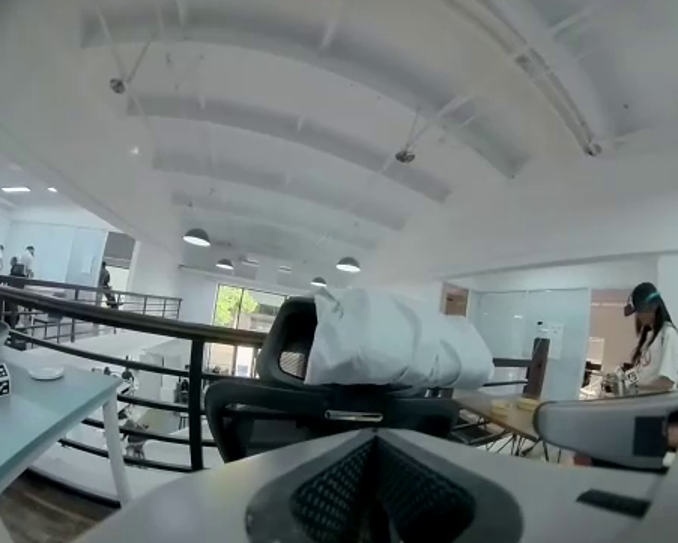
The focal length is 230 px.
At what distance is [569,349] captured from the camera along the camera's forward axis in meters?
2.640

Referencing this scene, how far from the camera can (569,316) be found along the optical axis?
281.3 cm

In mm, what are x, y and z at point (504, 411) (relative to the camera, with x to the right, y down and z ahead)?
(1031, 856, 1019)

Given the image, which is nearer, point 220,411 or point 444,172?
point 220,411

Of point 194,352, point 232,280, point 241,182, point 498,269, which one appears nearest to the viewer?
point 194,352

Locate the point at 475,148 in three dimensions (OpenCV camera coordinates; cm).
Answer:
(173.6, -172.4, 259.7)

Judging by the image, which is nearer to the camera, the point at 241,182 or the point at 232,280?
the point at 241,182

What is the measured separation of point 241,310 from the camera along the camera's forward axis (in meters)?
7.216

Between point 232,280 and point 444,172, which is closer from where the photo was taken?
point 444,172

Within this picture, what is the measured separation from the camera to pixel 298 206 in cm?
542.8

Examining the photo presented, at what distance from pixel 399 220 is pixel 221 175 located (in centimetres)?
398.3

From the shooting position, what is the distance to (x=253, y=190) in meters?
5.039

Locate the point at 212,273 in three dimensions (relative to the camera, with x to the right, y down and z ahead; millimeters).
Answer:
(-4205, -51, 7316)

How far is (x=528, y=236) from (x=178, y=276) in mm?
9518

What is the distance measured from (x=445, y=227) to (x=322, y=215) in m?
2.934

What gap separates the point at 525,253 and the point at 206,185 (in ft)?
20.117

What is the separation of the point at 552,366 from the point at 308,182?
237.02 inches

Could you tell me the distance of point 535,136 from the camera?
84.05 inches

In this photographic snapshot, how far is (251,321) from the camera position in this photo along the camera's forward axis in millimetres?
7227

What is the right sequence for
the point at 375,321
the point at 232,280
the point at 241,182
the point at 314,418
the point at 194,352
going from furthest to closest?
the point at 232,280
the point at 241,182
the point at 194,352
the point at 314,418
the point at 375,321

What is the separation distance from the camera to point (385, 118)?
292.7cm

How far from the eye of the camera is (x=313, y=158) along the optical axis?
4.074 meters

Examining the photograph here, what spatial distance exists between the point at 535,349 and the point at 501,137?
2.776 metres
